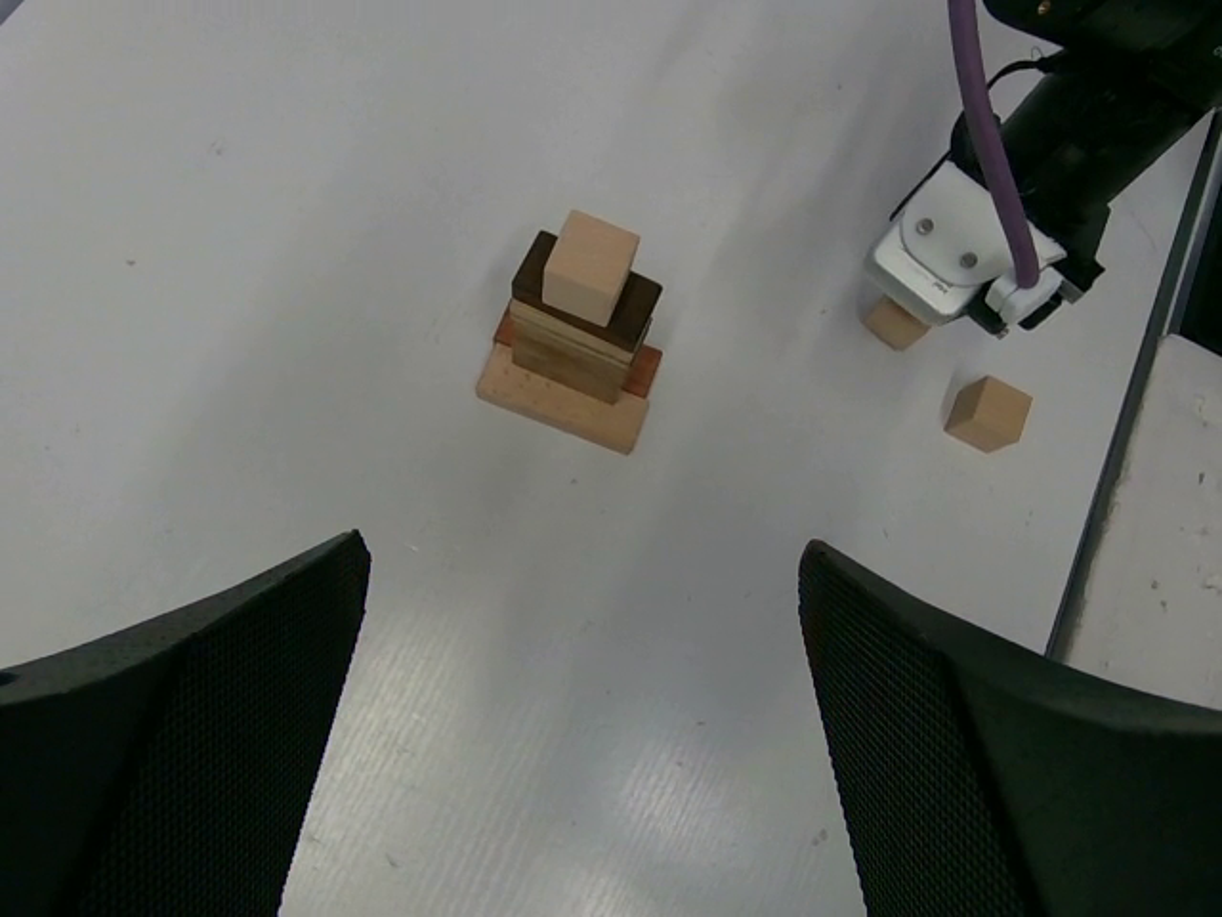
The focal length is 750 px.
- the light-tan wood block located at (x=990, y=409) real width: 40 millimetres
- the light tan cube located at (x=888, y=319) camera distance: 433 millimetres
